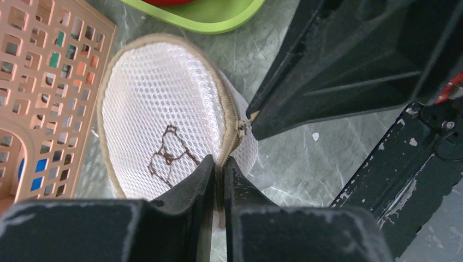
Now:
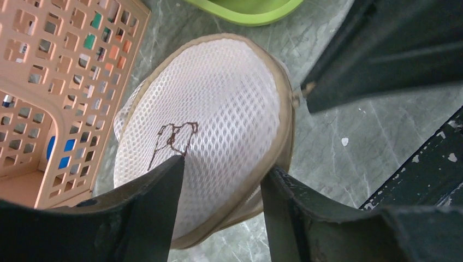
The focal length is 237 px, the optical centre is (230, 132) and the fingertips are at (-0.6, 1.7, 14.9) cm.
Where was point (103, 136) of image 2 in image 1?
[77, 153]
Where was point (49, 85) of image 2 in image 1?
[14, 106]
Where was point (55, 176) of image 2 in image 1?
[28, 198]
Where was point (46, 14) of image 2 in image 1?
[3, 36]
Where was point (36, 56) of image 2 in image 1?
[0, 78]
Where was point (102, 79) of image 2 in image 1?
[71, 96]
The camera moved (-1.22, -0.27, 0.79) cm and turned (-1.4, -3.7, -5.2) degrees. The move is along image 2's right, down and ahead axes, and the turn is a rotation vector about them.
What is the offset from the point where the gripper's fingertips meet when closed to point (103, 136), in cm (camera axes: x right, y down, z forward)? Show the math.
Same point in image 1: (77, 153)
Lens distortion: small
With the camera's turn undone = (77, 153) rotated by (1.4, 3.7, 5.2) degrees = (97, 134)
Shift in x = 97 - 103 = -6 px, too small to triangulate
Depth by eye: about 30.7 cm
Right of the camera: about -16.7 cm
Down from the camera: about 0.6 cm
From the fingertips = (right, down, depth) - fingertips = (-16.7, 0.6, 30.7) - (-0.6, 1.7, 14.9) = (-16.1, -1.1, 15.8) cm
Would the fingertips close on that exact spot? no
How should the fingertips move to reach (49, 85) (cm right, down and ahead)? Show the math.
Same point in image 1: (14, 106)
Lens distortion: small
With the camera's turn undone = (14, 106) rotated by (1.4, 3.7, 5.2) degrees = (43, 84)
Shift in x = 43 - 49 = -6 px, too small to triangulate
Depth by eye: about 19.9 cm
Right of the camera: about -15.5 cm
Down from the camera: about -4.0 cm
From the fingertips = (right, down, depth) - fingertips = (-15.5, -4.0, 19.9) - (-0.6, 1.7, 14.9) = (-14.9, -5.7, 5.0) cm
Would the fingertips close on that exact spot? no
